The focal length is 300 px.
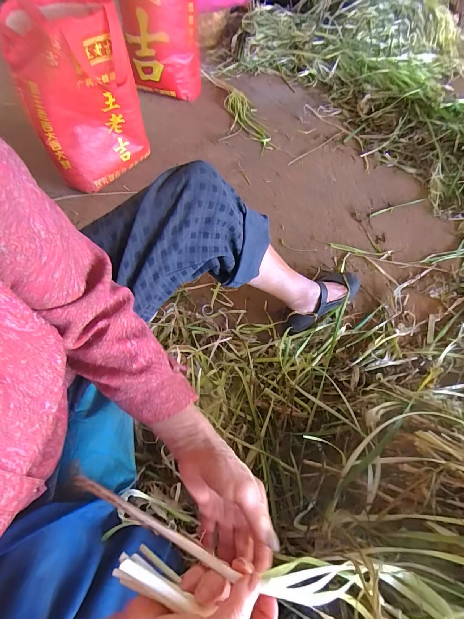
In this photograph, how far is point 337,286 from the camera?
0.699 m

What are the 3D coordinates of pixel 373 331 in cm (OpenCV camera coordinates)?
(33.1, 5.2, 70.8)

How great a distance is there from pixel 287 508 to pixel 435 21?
1914 mm

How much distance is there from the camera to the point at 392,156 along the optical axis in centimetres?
101.3

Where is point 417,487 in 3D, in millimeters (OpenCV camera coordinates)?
(235, 225, 389)

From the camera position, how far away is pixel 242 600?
219 millimetres

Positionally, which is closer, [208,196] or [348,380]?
[208,196]

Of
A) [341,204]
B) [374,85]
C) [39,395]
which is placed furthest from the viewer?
[374,85]

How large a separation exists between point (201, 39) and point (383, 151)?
3.478ft

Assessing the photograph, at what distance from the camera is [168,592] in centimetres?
22.0

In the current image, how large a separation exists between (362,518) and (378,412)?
0.480 ft

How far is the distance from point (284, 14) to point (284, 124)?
1.662 feet

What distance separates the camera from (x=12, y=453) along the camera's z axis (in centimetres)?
23.3

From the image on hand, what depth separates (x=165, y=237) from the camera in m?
0.401

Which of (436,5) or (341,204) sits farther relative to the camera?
(436,5)

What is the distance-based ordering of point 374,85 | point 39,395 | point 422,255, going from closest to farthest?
1. point 39,395
2. point 422,255
3. point 374,85

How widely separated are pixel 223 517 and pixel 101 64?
880mm

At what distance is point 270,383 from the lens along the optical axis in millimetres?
617

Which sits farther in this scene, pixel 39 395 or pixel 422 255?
pixel 422 255

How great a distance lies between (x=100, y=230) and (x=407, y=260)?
771 mm

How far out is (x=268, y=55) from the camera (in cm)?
122.1

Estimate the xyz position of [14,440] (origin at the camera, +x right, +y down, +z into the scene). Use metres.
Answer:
(-0.162, 0.098, 0.230)

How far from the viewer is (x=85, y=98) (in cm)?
72.9
